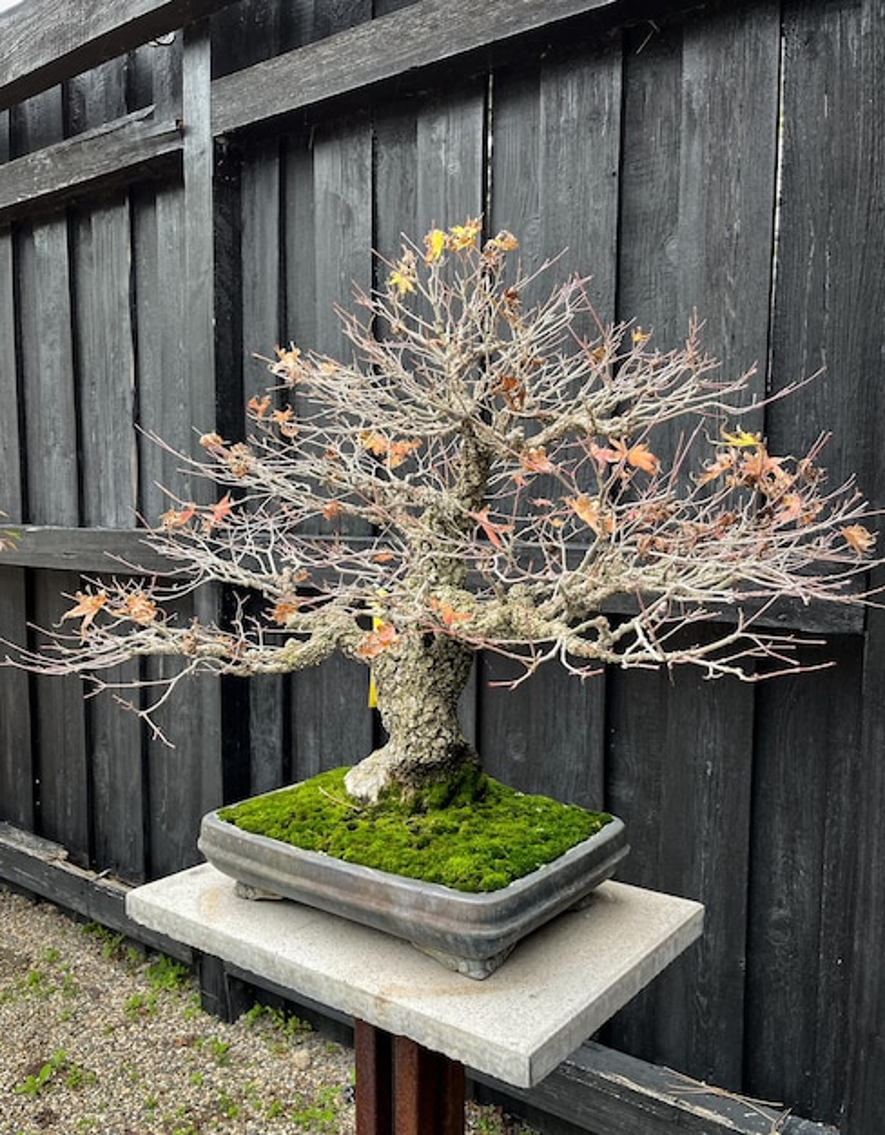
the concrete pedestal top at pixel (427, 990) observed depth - 116.4 centimetres
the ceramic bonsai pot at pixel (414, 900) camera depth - 118.0 centimetres
